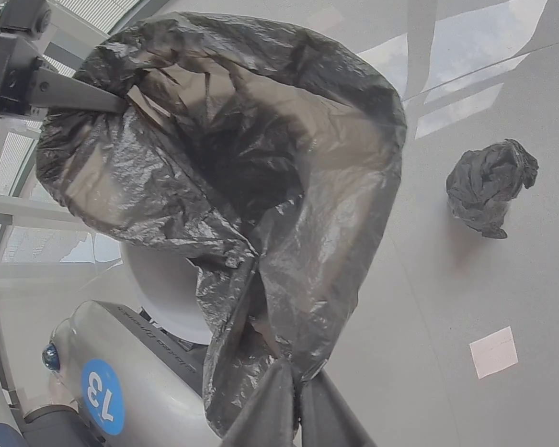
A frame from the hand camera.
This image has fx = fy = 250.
Which is closer: pixel (128, 302), pixel (383, 305)? Answer in JSON.
Answer: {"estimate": "pixel (383, 305)"}
Give the depth of pixel (220, 56) relative to the camera. (in centimetres) Answer in JSON.
Answer: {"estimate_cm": 10.9}
Depth of pixel (150, 413) from the viewer? (in centimetres) Answer in JSON.
Answer: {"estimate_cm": 20.3}
is pixel (490, 415) behind pixel (401, 64) depth-wise
Answer in JSON.
Answer: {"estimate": false}
I'd like the distance from the camera to pixel (79, 102). (in centimetres) Answer in JSON.
Answer: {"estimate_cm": 13.5}
